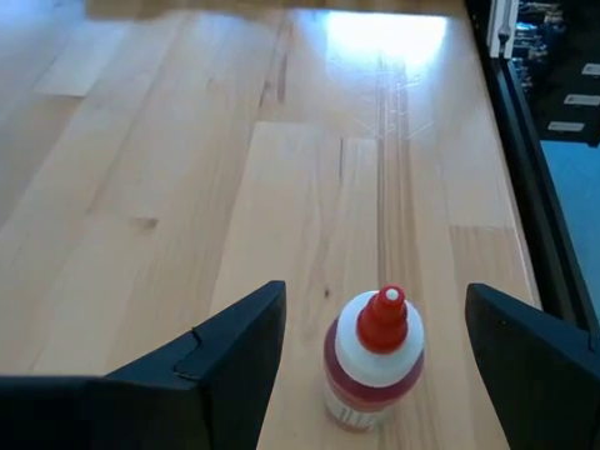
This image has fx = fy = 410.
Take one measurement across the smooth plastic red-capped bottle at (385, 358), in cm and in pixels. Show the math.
Actual size: about 3.3 cm
Opposite edges: (324, 358), (423, 358)
Size in the image = 423 - 324 = 99 px
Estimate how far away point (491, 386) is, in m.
0.092
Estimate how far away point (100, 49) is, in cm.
36.2
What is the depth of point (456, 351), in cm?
21.8
